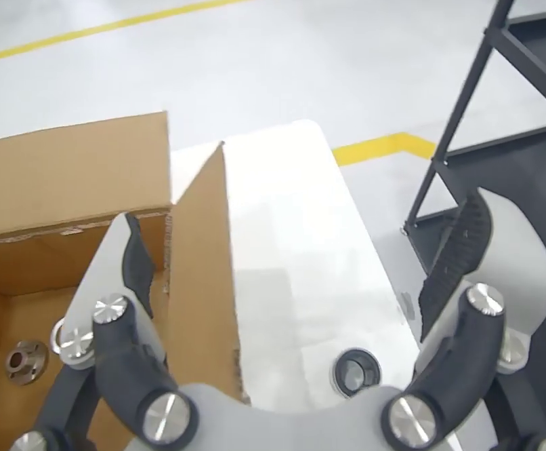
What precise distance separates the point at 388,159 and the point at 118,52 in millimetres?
1612

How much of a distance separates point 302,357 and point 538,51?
0.577m

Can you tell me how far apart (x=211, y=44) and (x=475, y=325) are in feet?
6.630

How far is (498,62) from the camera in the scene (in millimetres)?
1478

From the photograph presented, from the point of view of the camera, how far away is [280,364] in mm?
422

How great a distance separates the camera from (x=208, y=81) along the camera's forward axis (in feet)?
5.302

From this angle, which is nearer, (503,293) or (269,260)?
(503,293)

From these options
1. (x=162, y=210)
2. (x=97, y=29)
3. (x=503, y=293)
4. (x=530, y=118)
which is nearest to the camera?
(x=503, y=293)

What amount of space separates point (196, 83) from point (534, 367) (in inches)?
69.45

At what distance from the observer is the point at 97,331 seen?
81 millimetres

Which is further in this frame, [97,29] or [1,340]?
[97,29]

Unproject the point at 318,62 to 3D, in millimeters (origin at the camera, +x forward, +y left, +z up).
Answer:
(1601, -219, 837)

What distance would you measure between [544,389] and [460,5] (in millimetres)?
2053

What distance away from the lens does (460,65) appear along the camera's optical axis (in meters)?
1.491

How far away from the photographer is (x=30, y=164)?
1.202 ft

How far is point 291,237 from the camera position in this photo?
1.621 feet

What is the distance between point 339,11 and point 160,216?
1.990m

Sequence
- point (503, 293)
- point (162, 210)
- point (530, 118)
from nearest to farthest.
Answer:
point (503, 293) → point (162, 210) → point (530, 118)

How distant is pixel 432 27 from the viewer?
1657mm

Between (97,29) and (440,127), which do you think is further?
(97,29)

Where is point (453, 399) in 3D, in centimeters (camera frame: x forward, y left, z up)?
(6.4, -3.6, -3.6)

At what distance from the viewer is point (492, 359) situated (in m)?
0.068

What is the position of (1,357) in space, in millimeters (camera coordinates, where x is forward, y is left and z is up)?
(458, 364, -176)
